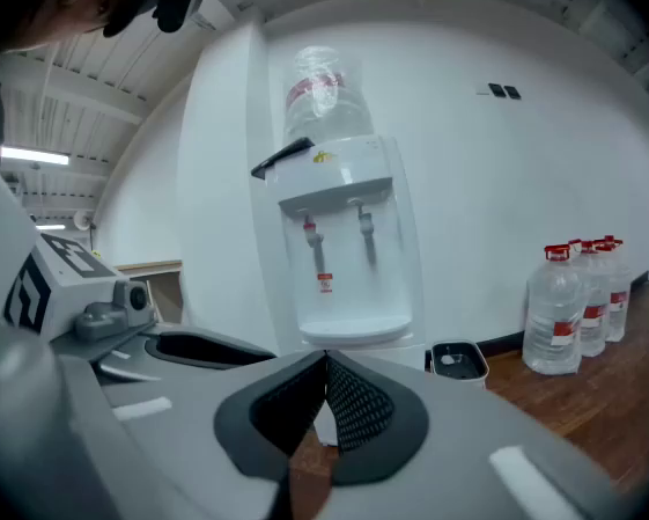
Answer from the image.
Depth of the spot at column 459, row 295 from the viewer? Its depth is about 24.0 inches.
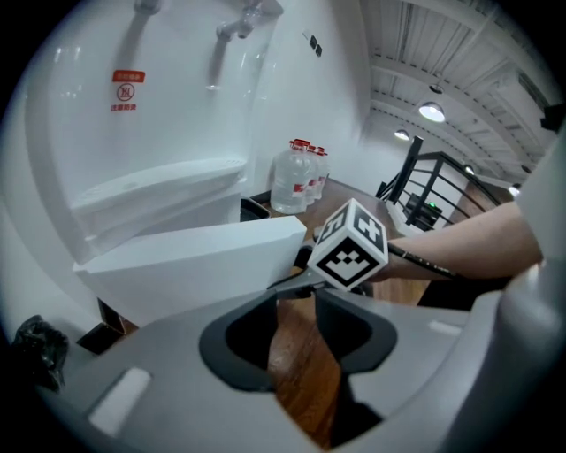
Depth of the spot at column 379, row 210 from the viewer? Its depth is about 63.8 inches.
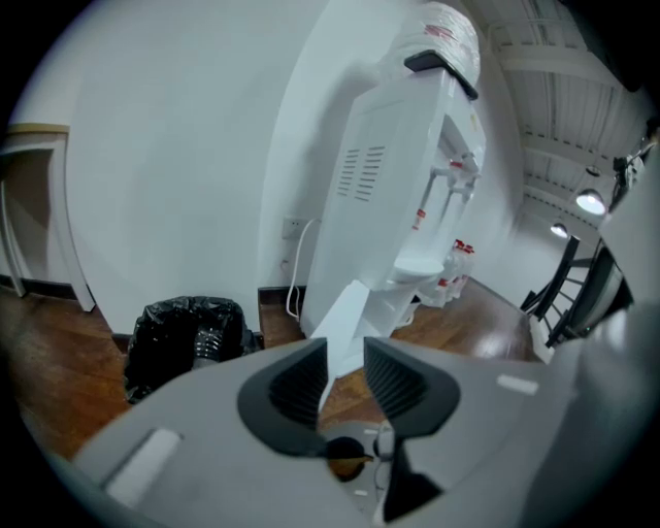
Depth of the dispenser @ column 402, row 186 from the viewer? Its depth is about 8.7 inches.
